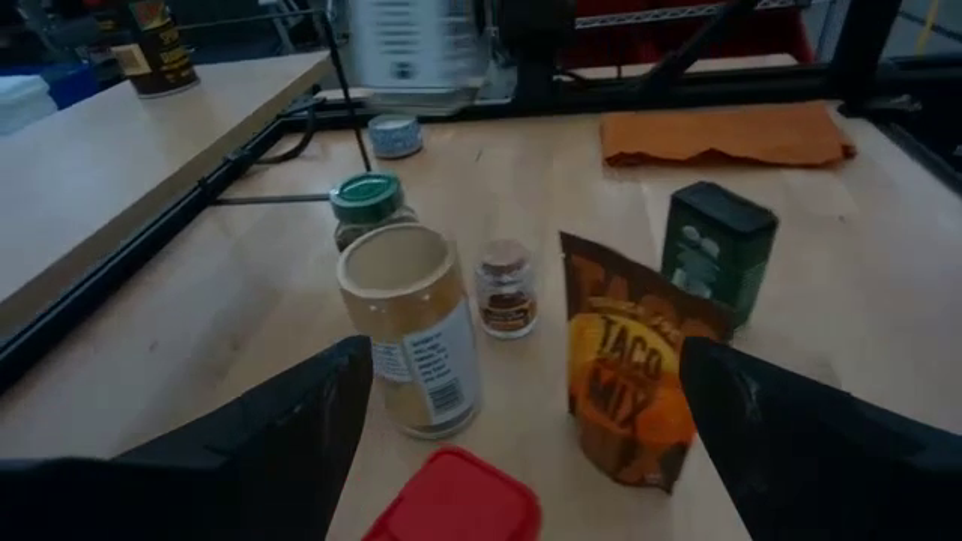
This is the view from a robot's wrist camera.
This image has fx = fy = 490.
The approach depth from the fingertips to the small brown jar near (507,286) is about 19.8 centimeters.
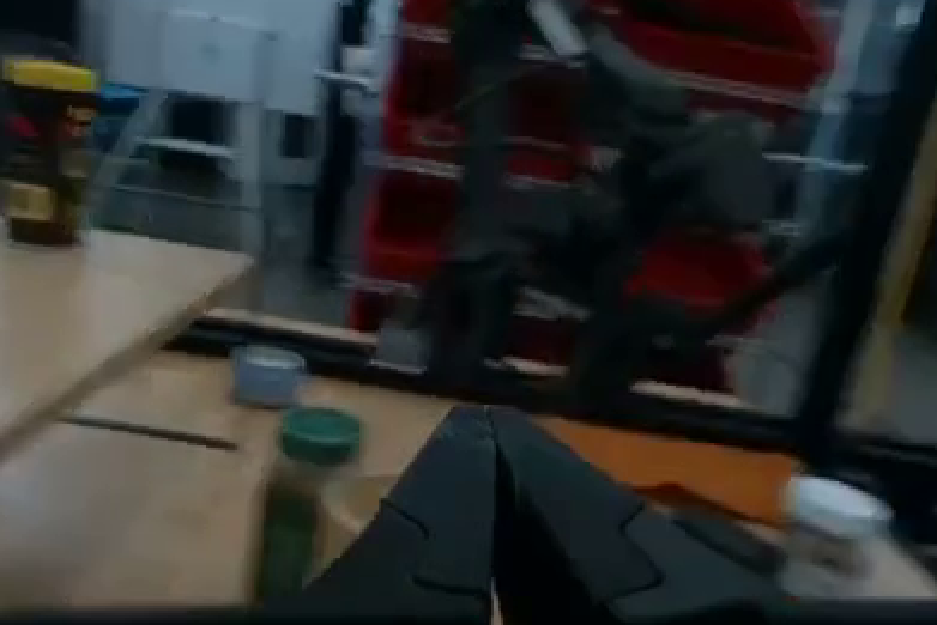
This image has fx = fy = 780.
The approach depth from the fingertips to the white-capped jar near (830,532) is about 23.3 centimeters.
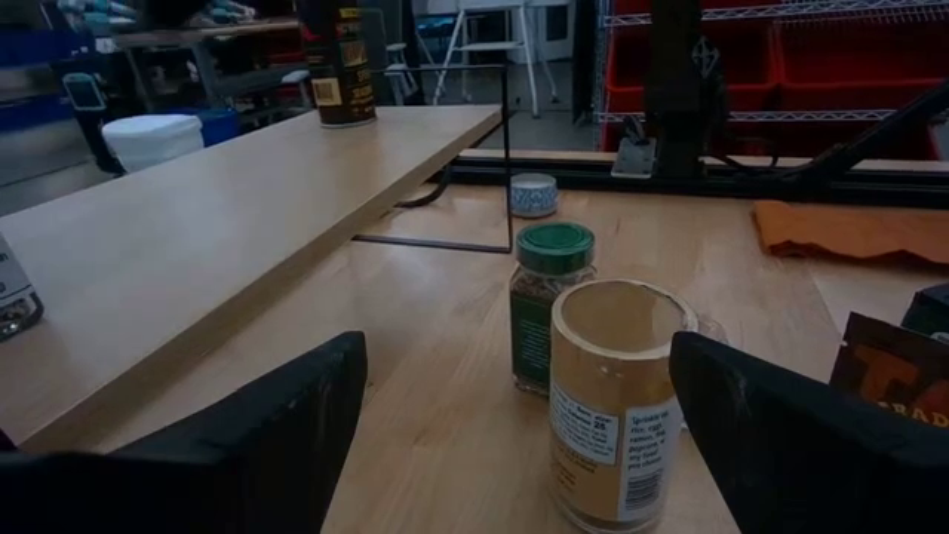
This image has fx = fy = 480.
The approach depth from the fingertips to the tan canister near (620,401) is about 6.2 centimeters.
